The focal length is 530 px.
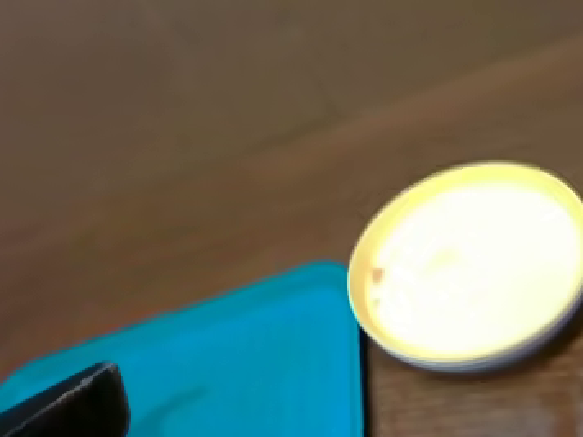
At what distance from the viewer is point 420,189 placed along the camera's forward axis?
1.467 ft

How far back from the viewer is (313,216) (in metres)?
0.552

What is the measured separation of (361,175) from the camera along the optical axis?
1.840 feet

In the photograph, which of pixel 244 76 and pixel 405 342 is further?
pixel 244 76

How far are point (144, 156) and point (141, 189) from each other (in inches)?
2.40

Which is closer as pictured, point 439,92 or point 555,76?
point 555,76

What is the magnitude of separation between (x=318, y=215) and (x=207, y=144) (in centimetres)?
25.3

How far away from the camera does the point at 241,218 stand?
619 millimetres

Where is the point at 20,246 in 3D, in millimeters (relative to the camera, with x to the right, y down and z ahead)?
(-406, 41, 885)

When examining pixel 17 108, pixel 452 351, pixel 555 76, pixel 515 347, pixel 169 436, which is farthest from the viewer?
pixel 17 108

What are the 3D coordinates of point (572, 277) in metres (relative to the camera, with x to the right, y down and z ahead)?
(0.186, 0.040, 0.330)

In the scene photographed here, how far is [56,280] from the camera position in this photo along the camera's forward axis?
74.0 cm

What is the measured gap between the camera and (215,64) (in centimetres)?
65.2

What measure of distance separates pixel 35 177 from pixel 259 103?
366 millimetres

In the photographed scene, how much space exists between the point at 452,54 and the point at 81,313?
20.45 inches

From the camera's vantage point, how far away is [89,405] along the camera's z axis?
9.1 cm

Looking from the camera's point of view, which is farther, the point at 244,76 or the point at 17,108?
the point at 17,108

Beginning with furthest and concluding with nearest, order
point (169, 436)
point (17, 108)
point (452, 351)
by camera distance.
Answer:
point (17, 108) → point (169, 436) → point (452, 351)

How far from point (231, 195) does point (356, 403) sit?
14.27 inches

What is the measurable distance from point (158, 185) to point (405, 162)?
1.310ft

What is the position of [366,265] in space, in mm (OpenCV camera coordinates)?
(61, 38, 428)

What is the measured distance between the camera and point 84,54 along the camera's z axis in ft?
2.209

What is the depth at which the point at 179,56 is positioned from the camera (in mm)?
653
